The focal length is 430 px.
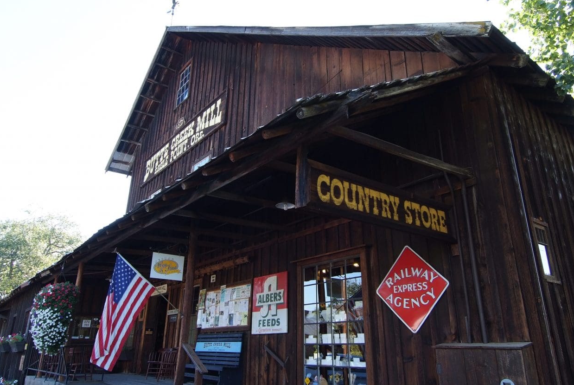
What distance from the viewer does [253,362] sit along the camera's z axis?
7.92 metres

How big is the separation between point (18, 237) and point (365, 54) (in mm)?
35202

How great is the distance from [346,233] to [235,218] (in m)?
1.76

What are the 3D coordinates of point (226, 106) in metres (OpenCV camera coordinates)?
(-1.49, -2.12, 10.73)

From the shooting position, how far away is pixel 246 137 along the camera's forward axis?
435 cm

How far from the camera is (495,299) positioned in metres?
4.64

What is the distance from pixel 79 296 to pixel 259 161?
7167 mm

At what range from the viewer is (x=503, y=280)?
15.2ft

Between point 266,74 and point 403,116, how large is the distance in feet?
14.4

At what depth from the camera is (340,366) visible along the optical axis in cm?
622

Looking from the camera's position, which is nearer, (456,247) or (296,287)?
(456,247)

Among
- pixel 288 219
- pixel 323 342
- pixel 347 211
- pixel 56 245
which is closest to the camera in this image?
pixel 347 211

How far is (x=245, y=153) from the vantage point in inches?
183

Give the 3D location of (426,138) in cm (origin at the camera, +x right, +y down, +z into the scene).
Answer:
(190, -73, 589)

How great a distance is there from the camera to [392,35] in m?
6.02

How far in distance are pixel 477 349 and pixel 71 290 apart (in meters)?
8.75

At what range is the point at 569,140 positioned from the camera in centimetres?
736

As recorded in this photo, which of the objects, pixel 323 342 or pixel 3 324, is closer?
pixel 323 342

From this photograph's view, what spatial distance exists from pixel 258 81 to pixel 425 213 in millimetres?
6215

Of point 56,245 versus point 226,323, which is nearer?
point 226,323

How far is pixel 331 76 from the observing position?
7938 mm

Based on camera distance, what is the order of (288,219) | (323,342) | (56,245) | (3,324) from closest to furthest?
1. (323,342)
2. (288,219)
3. (3,324)
4. (56,245)

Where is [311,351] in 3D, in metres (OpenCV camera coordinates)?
(0.38, 2.49, 6.78)
